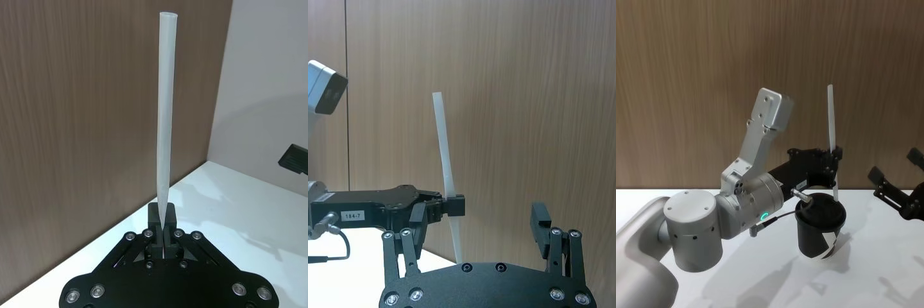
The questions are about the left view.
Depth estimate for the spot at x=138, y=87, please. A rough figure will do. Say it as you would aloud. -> Sixteen inches
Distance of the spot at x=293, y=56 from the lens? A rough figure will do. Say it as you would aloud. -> Twenty inches
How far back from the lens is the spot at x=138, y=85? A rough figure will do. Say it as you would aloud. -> Sixteen inches
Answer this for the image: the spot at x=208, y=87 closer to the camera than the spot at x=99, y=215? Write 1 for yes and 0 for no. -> 0
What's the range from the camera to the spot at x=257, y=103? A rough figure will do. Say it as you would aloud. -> Twenty-three inches
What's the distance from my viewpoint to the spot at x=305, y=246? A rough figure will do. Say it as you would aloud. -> Eighteen inches
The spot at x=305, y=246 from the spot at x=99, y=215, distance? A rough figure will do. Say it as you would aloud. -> Fifteen inches
